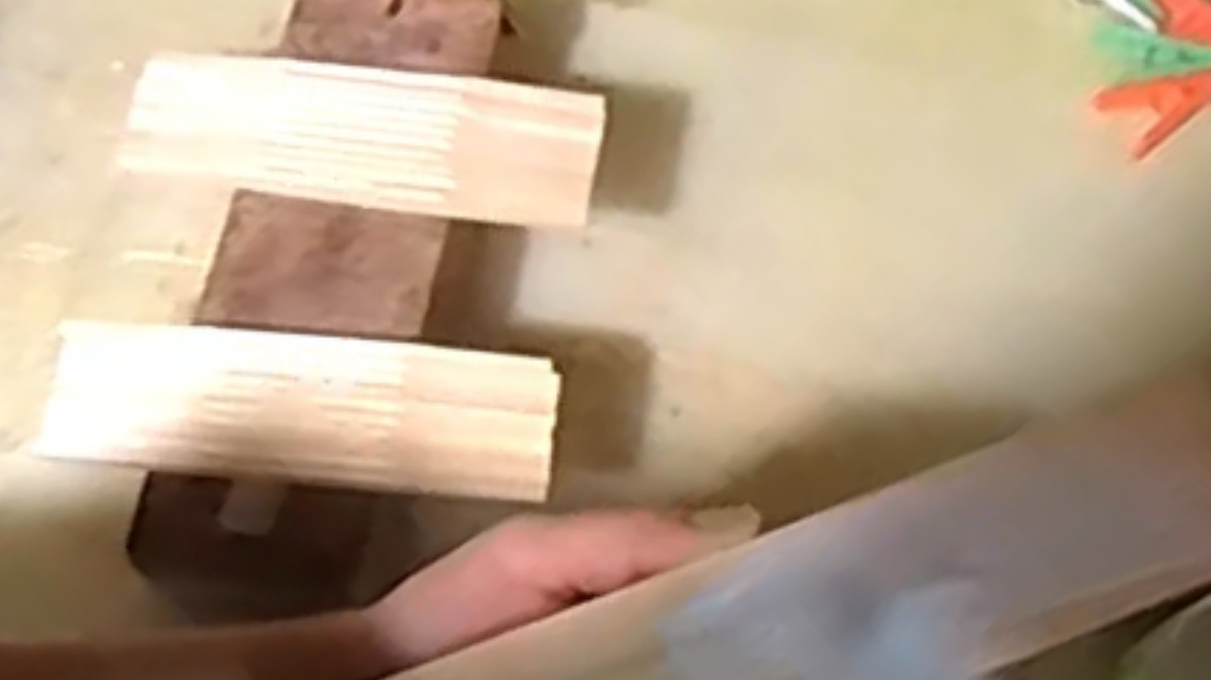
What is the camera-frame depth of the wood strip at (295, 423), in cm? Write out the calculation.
Opposite edges: (51, 383), (556, 429)
Actual span parallel to the image plane ≈ 17.8 cm
Apparent span = √((556 − 51)² + (429 − 383)²) = 507 px
Focal length ≈ 1610 px
Distance from the camera = focal length × actual span / apparent span = 1610 × 17.8 / 507 = 56.5 cm
